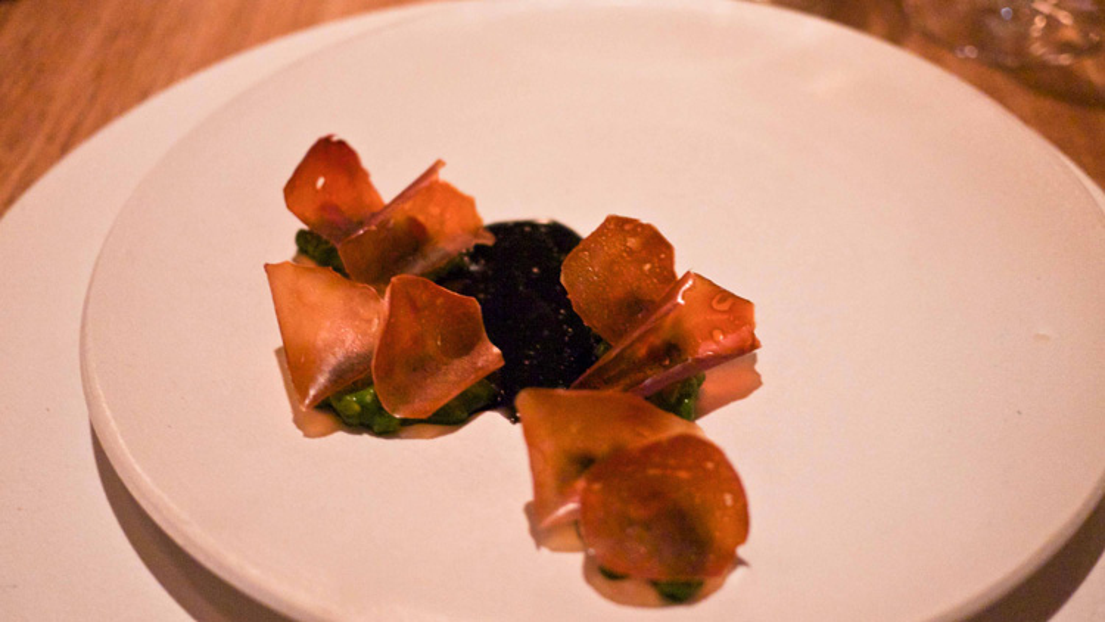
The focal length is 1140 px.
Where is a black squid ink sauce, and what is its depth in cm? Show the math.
Pixel: (526, 305)
Edges: (501, 223), (550, 386)
Apparent span = sqrt((550 - 501)^2 + (386 - 223)^2) = 170 px
Actual span: about 3.9 cm
Distance from the camera = focal length * actual span / apparent span = 1140 * 3.9 / 170 = 26.2 cm
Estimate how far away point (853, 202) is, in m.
0.287
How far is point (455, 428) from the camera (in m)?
0.230
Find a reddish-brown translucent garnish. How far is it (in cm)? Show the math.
Pixel: (676, 339)
Edges: (573, 388), (750, 302)
Apparent span = sqrt((750 - 573)^2 + (388 - 302)^2) = 197 px
Actual span: about 4.0 cm
Distance from the camera = focal length * actual span / apparent span = 1140 * 4.0 / 197 = 23.1 cm
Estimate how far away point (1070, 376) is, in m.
0.233
